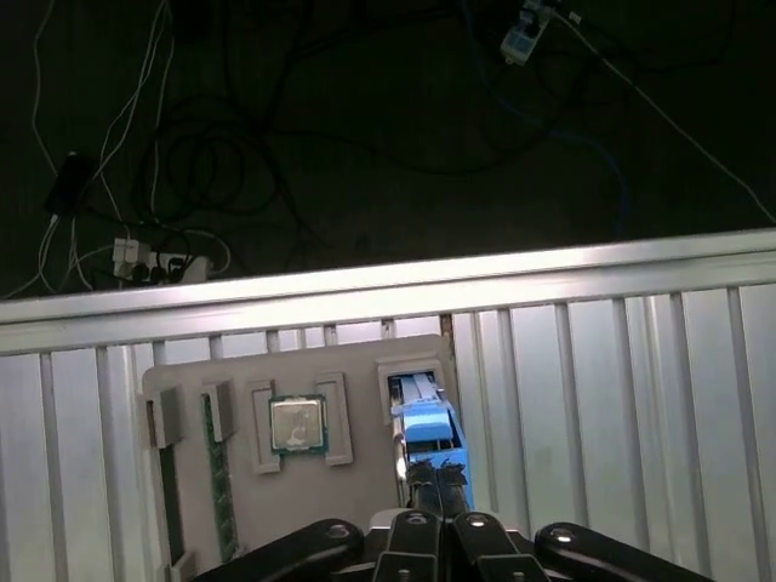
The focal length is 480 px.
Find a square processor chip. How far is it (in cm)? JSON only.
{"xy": [297, 424], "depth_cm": 30.7}
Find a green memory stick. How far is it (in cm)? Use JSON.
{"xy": [221, 486], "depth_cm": 30.2}
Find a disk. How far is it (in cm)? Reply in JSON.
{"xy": [424, 424], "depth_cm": 16.6}
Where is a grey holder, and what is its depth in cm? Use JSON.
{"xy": [365, 486], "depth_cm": 31.8}
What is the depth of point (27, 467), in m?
0.325
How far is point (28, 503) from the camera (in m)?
0.324
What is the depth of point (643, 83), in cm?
115.9
